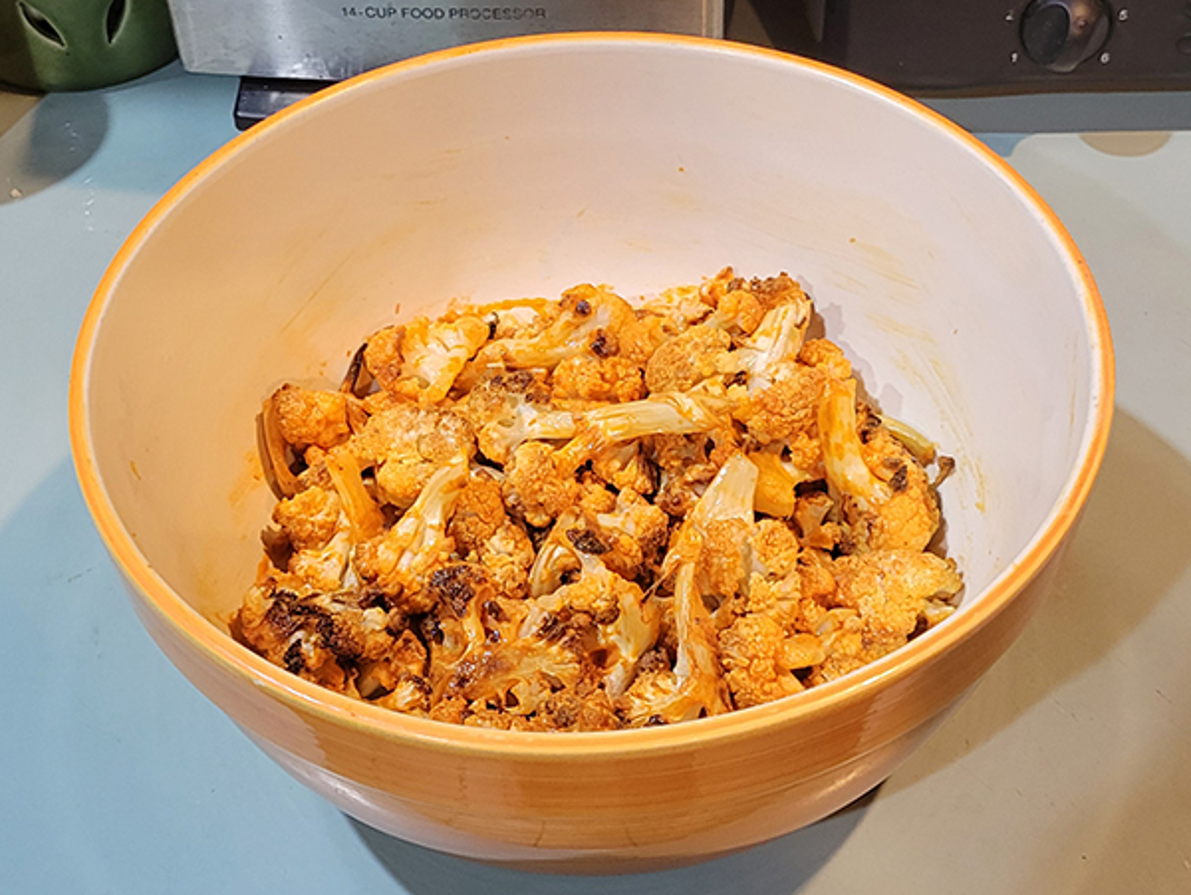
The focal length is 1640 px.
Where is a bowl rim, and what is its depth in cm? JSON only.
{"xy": [608, 739], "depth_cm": 39.0}
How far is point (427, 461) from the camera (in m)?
0.539
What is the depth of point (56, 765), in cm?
53.7
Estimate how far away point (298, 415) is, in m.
0.548
